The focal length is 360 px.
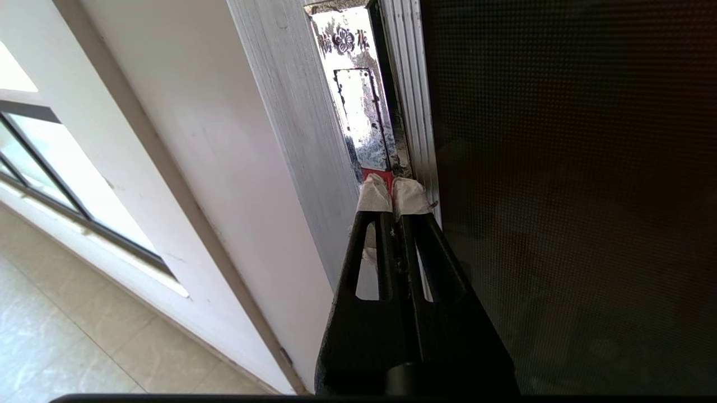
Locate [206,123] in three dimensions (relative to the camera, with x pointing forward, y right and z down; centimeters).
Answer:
(56.5, -24.1, -12.4)

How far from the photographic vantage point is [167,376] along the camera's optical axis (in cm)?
174.8

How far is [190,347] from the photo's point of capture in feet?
6.038

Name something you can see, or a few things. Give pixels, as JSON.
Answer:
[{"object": "red latch", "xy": [389, 178]}, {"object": "shiny metal plate", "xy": [358, 111]}]

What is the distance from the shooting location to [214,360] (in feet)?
5.753

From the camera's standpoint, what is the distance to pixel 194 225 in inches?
33.19

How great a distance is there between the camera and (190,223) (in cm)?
83.9

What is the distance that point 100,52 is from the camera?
61.6 centimetres

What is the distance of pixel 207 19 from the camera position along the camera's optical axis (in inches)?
16.58

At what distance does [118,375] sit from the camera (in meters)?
1.761
